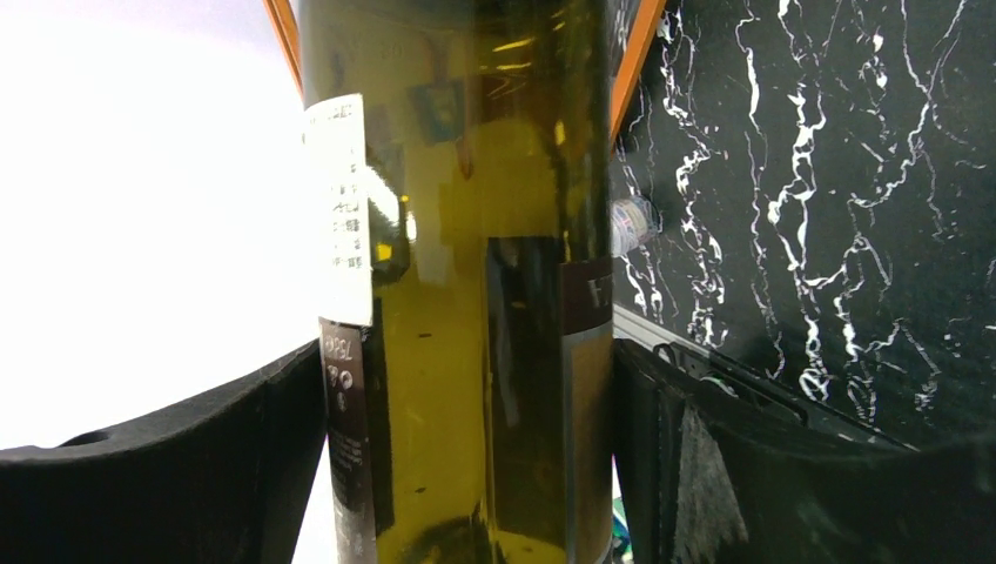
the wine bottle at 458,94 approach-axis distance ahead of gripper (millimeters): 10
